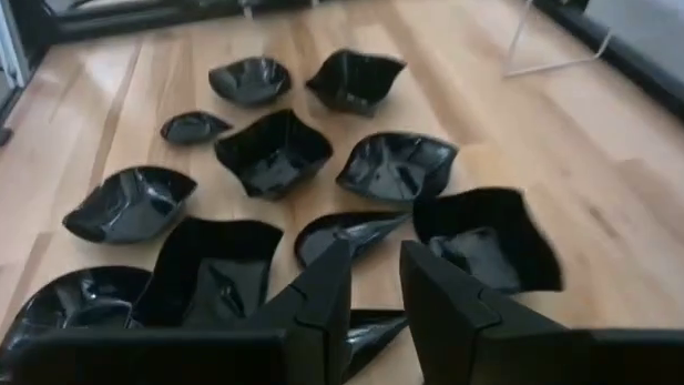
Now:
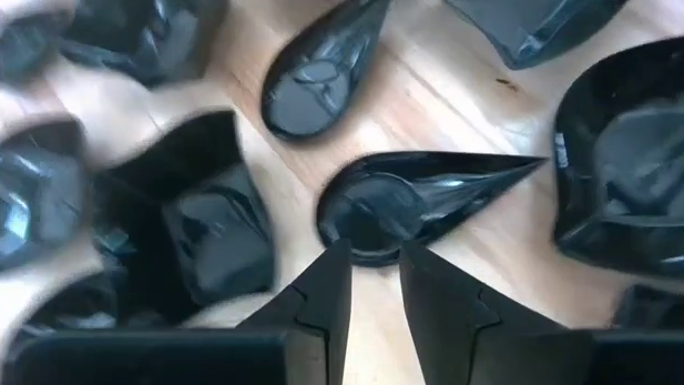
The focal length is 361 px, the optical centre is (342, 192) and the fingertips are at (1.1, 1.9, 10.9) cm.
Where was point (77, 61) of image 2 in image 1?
[217, 154]
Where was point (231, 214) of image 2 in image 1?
[243, 284]
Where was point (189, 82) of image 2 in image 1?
[267, 199]
